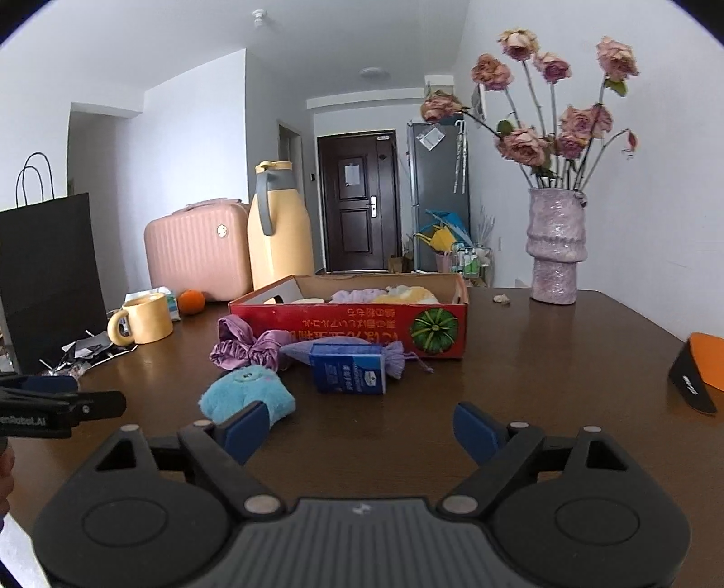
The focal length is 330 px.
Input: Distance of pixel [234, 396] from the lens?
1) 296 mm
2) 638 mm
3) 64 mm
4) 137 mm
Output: 1
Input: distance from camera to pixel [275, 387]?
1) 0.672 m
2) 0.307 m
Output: 2
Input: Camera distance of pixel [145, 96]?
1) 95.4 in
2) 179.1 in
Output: 1
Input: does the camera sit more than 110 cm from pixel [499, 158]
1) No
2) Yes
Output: 2
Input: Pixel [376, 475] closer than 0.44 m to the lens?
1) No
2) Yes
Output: 2
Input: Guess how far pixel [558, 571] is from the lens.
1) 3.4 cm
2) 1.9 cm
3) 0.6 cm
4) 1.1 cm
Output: 1
